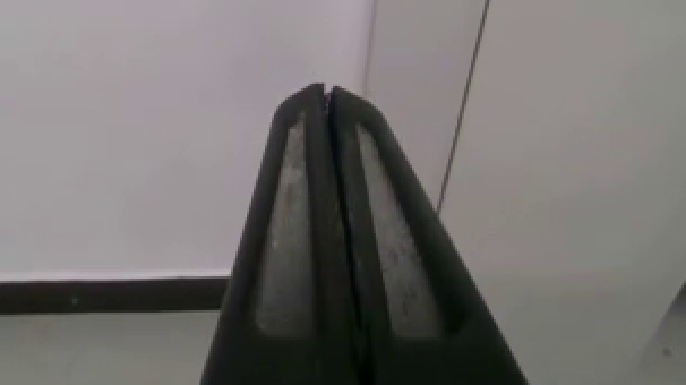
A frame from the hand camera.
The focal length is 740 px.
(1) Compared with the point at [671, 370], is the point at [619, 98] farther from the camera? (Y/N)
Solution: N
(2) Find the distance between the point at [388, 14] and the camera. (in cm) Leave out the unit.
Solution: 73.3
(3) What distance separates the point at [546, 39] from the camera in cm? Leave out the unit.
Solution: 50.8
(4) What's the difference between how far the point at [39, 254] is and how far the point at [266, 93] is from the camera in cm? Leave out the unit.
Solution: 15.4
